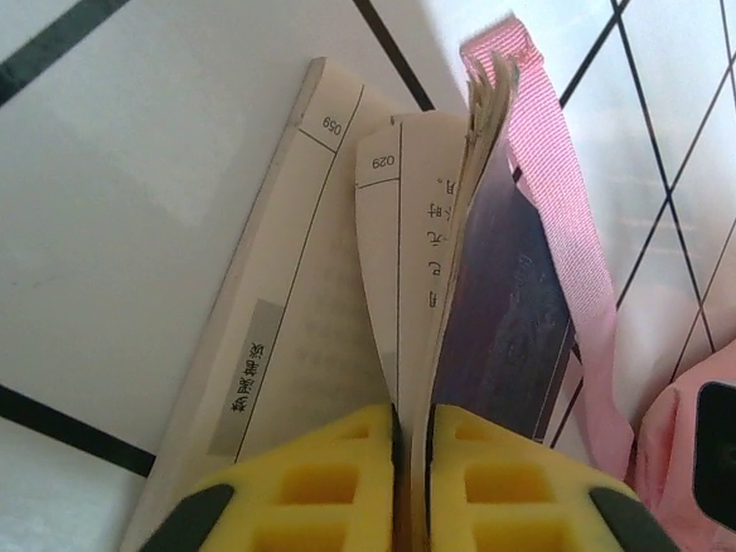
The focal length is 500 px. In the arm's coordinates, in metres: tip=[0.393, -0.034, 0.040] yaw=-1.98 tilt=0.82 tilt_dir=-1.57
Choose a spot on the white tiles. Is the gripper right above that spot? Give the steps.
White tiles: pixel (151, 136)
Going straight down, the gripper lands at: (324, 389)
Offset right in the picture ≈ -0.031 m
Offset up in the picture ≈ 0.054 m
Picture right, in the arm's axes = (cos(yaw), sin(yaw)) = (cos(-1.98), sin(-1.98)) = (-0.398, -0.917)
Picture up, in the arm's axes = (-sin(yaw), cos(yaw)) = (0.917, -0.398)
Move = offset right * picture right + offset up * picture up = -0.031 * (-0.398, -0.917) + 0.054 * (0.917, -0.398) = (0.062, 0.007) m
Goal = tip + move = (0.393, -0.034) + (0.062, 0.007) = (0.455, -0.027) m
Length of the move = sqrt(0.062^2 + 0.007^2) = 0.062 m
Lined up (within 0.02 m)? 0.062 >= 0.02, so no
